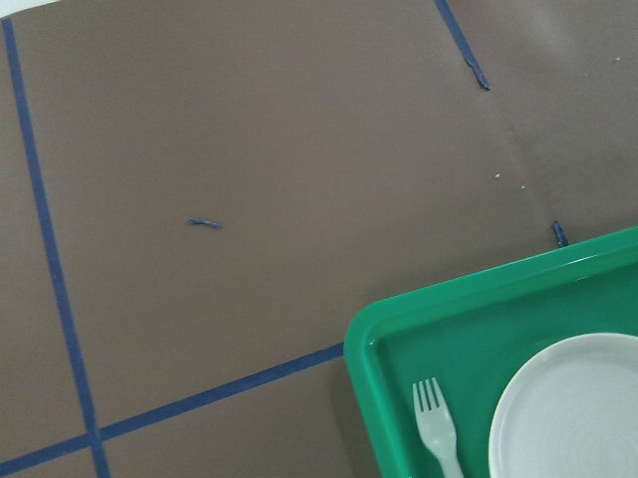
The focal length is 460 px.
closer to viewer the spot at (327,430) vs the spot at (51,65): The spot at (327,430)
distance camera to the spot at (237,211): 397mm
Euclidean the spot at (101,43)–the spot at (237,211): 220mm
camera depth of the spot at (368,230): 390mm
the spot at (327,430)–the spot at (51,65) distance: 415mm
